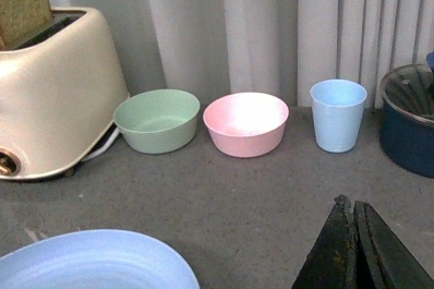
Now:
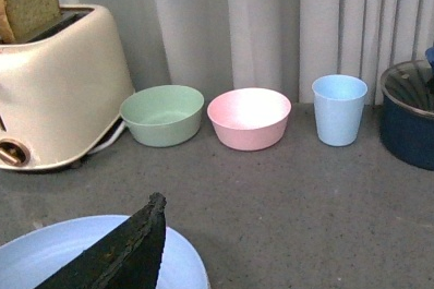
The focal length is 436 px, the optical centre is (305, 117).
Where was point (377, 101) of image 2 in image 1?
[377, 105]
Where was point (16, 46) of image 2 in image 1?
[5, 53]
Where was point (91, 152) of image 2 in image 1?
[84, 159]
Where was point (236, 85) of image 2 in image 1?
[232, 88]
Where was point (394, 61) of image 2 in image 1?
[394, 64]
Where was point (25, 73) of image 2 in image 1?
[15, 81]
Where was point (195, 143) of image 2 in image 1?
[191, 149]
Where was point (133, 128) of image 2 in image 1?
[127, 134]
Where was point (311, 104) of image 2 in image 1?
[309, 108]
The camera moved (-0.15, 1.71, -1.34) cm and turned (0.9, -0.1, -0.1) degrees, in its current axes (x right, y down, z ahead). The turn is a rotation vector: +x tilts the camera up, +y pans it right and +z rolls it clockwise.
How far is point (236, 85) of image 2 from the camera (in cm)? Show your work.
In image 1: (232, 88)
Lens distortion: small
With the camera's turn undone = (232, 88) rotated by (-0.9, 0.1, 0.1) degrees = (233, 95)
Disparity in y = 95 - 85 = 10 px
Pixels from centre = 95 - 117 = -22 px
Depth = (focal length * move down - pixels from centre * move ahead) / disparity = (436 * 1.71 - (-22) * (-1.34)) / 10 = (745.56 - 29.48) / 10 = 716.08 / 10 = 71.6 cm
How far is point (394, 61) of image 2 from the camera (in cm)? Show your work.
In image 1: (394, 64)
Lens distortion: small
With the camera's turn undone = (394, 64) rotated by (-0.9, 0.1, 0.1) degrees = (395, 71)
Disparity in y = 71 - 61 = 10 px
Pixels from centre = 71 - 117 = -46 px
Depth = (focal length * move down - pixels from centre * move ahead) / disparity = (436 * 1.71 - (-46) * (-1.34)) / 10 = (745.56 - 61.64) / 10 = 683.92 / 10 = 68.4 cm
